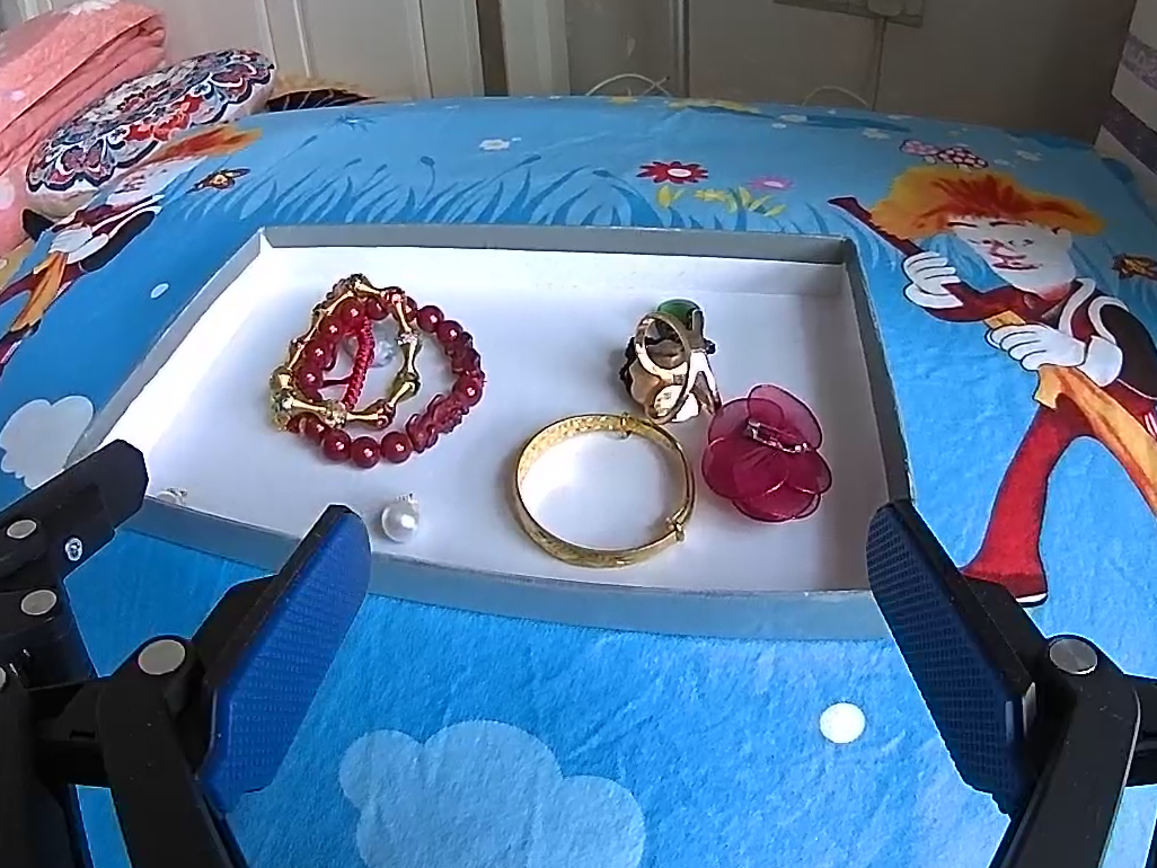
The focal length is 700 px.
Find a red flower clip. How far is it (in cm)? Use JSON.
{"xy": [765, 454], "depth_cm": 21.0}
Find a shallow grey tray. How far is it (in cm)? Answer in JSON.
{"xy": [616, 607], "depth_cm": 17.6}
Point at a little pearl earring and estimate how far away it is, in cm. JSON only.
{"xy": [398, 521], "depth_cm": 21.5}
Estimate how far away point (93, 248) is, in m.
0.386
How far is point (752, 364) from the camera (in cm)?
27.3
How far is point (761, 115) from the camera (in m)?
0.488
